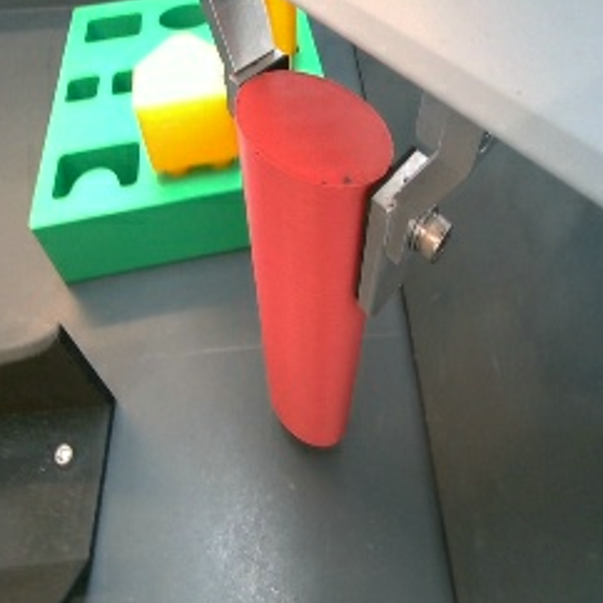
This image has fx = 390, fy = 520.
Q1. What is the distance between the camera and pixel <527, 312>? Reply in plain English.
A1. 21.9 centimetres.

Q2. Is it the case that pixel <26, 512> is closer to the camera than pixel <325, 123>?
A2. nope

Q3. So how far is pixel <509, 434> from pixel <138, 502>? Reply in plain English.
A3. Roughly 21.8 centimetres in a straight line.

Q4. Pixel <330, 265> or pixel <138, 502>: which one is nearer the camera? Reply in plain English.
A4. Looks like pixel <330, 265>.

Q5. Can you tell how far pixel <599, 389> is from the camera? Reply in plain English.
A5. Depth: 18.4 centimetres.

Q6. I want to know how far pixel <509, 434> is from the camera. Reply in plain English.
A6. That's 20.9 centimetres.

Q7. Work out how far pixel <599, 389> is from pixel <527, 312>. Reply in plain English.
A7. About 4.6 centimetres, straight-line.

